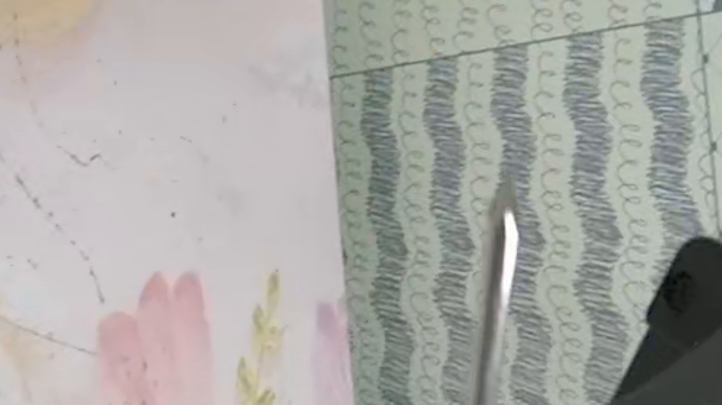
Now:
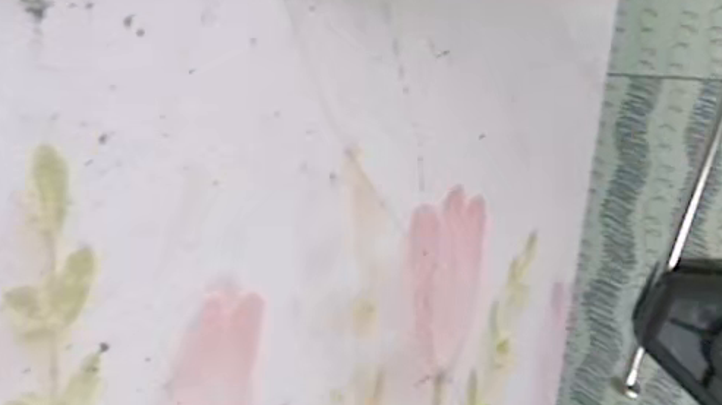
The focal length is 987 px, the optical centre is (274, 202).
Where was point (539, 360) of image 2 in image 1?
[319, 387]
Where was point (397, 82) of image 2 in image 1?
[34, 213]
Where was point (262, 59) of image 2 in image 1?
out of view
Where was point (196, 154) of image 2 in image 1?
out of view
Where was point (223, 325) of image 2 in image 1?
out of view
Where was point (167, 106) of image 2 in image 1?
out of view
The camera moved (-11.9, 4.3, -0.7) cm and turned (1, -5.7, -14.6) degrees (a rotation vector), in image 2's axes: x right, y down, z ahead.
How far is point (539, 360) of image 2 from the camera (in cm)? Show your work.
Same point in image 1: (319, 387)
Lens distortion: small, but non-square pixels can throw off triangulation
Depth by eye: about 69.7 cm
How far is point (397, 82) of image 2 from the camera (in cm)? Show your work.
Same point in image 1: (34, 213)
Lens distortion: small, but non-square pixels can throw off triangulation
Depth by eye: about 45.7 cm
